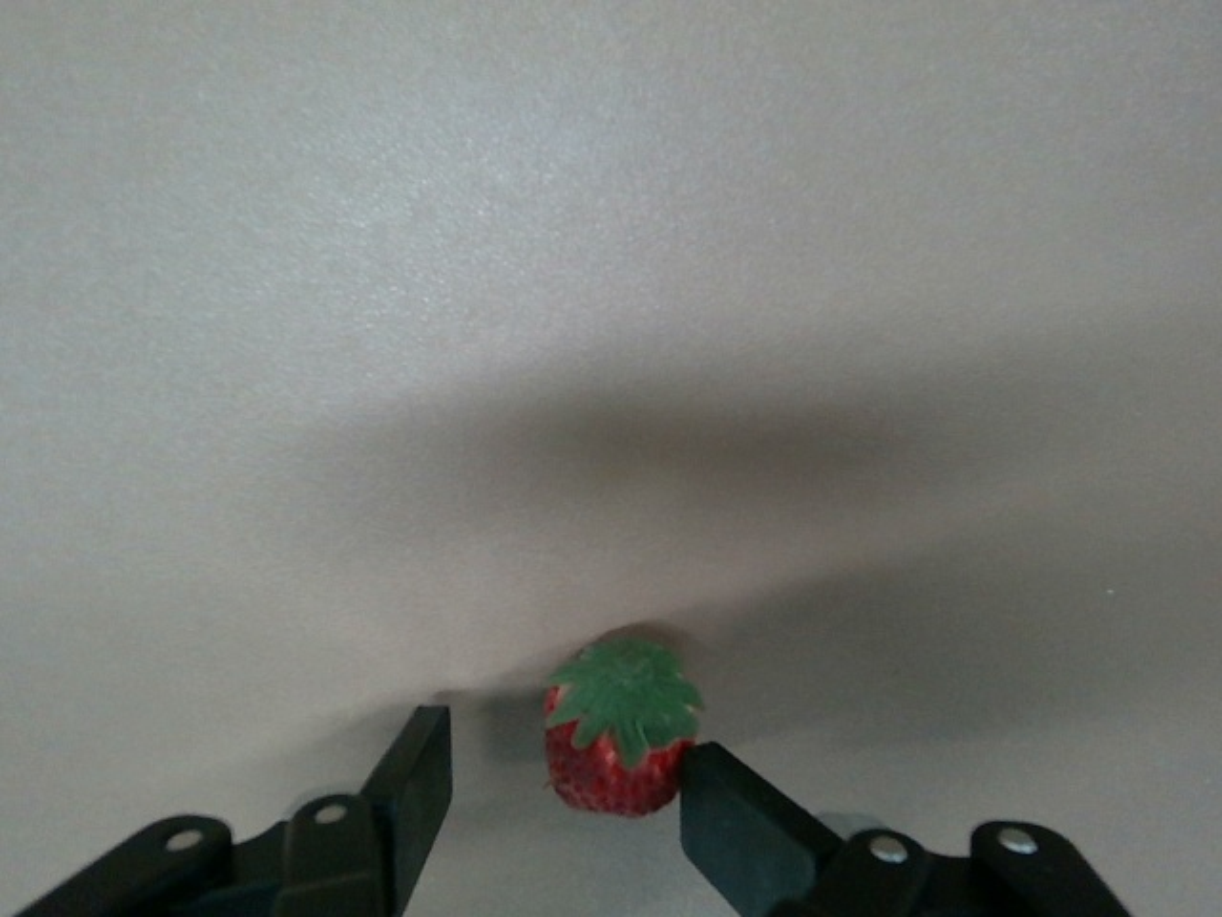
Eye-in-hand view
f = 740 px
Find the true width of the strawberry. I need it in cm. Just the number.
2.9
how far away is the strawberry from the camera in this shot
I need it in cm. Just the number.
13.8
